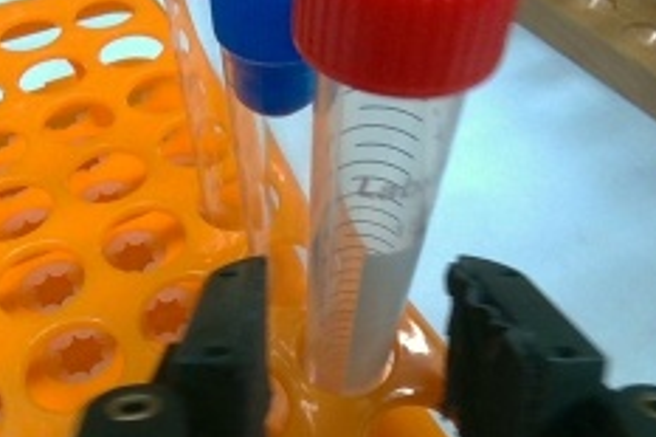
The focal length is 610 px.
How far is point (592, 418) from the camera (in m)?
0.071
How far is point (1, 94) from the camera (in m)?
0.162
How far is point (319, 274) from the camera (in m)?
0.080
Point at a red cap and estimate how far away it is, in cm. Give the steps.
Location: (406, 12)
Edge pixels: (294, 22), (508, 22)
Apparent size = 508 - 294 = 214 px
Actual size: about 1.9 cm
Depth = focal length * actual size / apparent size = 610 * 1.9 / 214 = 5.4 cm
